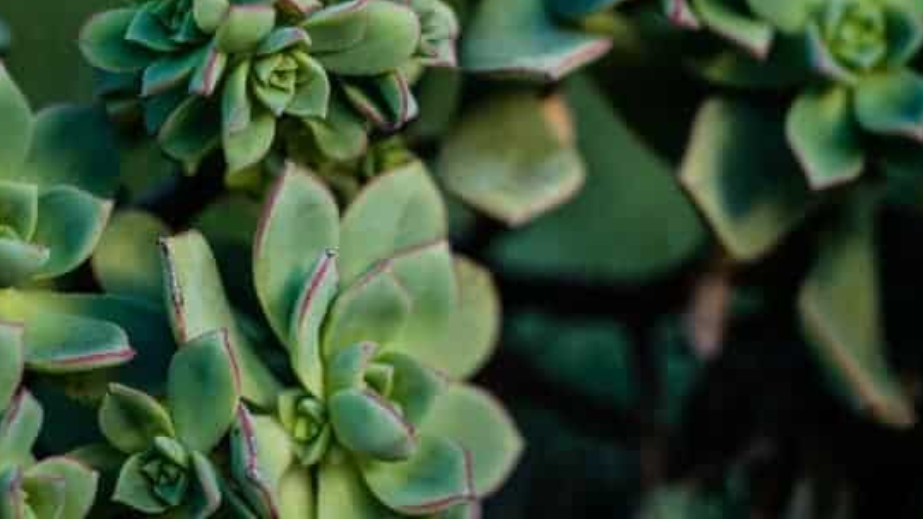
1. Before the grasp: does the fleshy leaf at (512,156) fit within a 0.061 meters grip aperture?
yes
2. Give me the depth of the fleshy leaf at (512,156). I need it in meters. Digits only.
0.676
